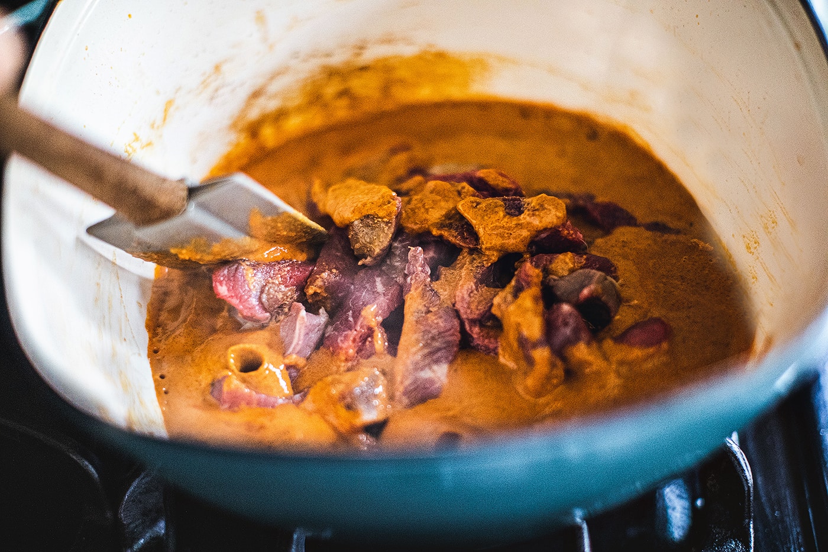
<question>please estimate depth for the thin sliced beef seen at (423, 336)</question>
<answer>269 mm</answer>
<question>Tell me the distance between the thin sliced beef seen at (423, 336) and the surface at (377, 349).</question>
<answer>21 mm</answer>
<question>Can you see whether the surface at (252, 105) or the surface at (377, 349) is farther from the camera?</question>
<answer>the surface at (252, 105)</answer>
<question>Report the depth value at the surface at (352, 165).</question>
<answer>366 mm</answer>
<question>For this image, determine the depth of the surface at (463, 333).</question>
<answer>274 mm</answer>
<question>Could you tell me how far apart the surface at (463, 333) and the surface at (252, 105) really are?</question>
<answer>175 mm</answer>
